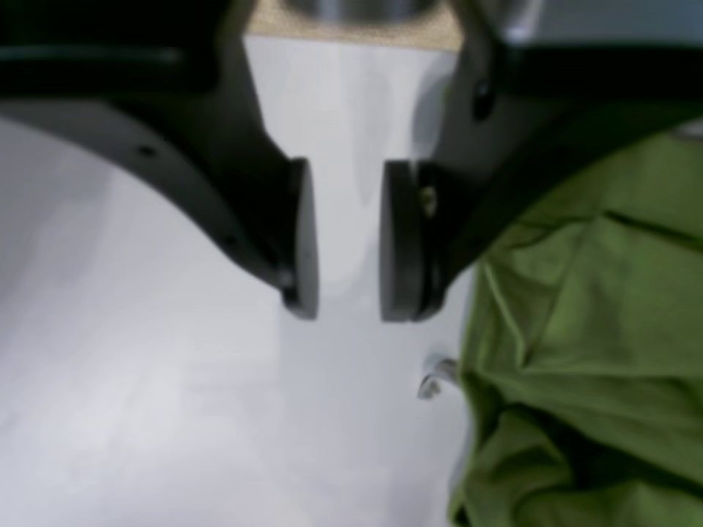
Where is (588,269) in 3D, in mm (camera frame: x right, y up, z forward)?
(94, -3, 157)

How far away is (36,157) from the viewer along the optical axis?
0.174m

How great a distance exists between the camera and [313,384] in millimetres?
162

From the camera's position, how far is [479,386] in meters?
0.158

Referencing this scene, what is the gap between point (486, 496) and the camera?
15.0 centimetres

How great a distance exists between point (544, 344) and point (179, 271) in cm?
15.4

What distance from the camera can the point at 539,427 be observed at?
0.511 feet

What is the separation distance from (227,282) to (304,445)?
7.5 cm

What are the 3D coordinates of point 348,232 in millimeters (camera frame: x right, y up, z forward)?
(-1, 13, 165)

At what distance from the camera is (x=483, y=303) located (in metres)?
0.160

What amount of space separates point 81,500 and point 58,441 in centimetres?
2.6

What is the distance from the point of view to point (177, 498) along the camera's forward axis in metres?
0.162

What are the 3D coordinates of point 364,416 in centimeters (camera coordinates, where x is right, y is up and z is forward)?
(0.5, -6.3, 16.0)

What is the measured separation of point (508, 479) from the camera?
0.151m

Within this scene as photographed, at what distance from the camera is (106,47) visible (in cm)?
3.8

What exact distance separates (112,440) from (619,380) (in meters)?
0.206

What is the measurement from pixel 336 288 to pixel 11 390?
0.145m

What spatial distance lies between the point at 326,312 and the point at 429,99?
9.9cm
